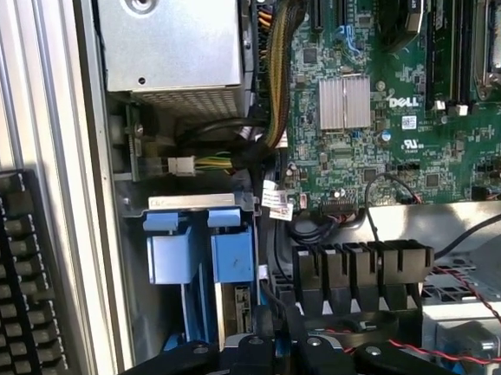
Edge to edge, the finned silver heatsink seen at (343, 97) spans 4 cm.
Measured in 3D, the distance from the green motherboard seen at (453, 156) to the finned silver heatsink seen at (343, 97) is 12 cm.
